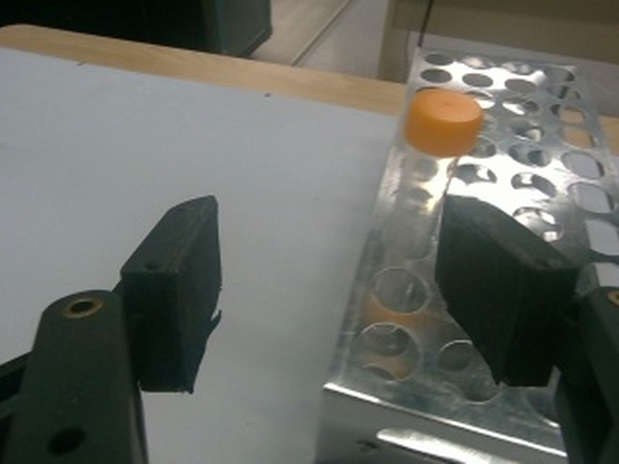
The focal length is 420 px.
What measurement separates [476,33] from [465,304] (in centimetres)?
142.5

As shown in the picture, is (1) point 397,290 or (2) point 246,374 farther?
(2) point 246,374

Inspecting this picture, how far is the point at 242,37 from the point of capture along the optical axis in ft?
5.563

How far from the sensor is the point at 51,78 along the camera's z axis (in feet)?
1.272

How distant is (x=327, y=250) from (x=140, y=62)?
1.142 ft

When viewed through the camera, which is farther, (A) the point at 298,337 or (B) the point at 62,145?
(B) the point at 62,145

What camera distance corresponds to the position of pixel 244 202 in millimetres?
277

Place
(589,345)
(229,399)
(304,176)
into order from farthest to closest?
(304,176) → (229,399) → (589,345)

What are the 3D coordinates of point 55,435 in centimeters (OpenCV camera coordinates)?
(-2.9, 2.3, 4.6)

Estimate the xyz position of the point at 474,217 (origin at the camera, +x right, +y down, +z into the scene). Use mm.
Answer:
(35, -3, 90)

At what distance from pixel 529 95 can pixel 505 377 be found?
0.205 meters

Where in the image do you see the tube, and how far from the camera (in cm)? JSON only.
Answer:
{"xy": [443, 122], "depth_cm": 11.5}

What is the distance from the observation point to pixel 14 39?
493 mm

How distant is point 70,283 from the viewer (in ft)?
0.748

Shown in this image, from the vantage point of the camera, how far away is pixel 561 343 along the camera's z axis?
0.075 metres

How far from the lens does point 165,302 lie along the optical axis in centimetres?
7.2

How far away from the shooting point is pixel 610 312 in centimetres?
6.6

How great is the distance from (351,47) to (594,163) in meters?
2.086
